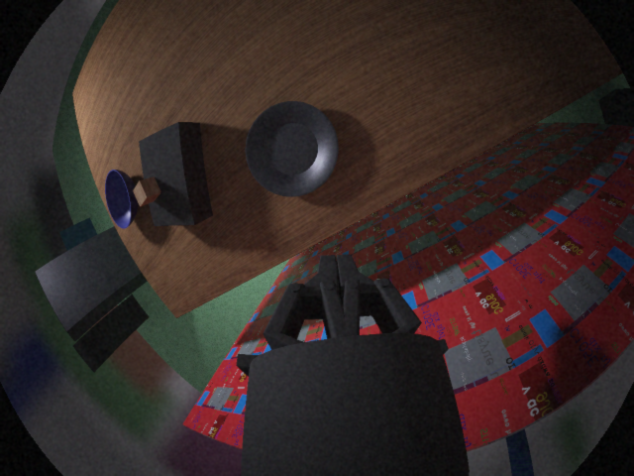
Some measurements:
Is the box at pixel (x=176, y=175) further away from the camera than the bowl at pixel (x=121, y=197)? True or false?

false

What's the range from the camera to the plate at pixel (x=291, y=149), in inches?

12.5in

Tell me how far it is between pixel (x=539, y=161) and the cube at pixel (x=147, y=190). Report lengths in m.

1.192m

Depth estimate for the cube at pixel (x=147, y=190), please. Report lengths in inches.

12.1in

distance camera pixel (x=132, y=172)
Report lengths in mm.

411mm

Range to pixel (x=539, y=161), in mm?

471mm

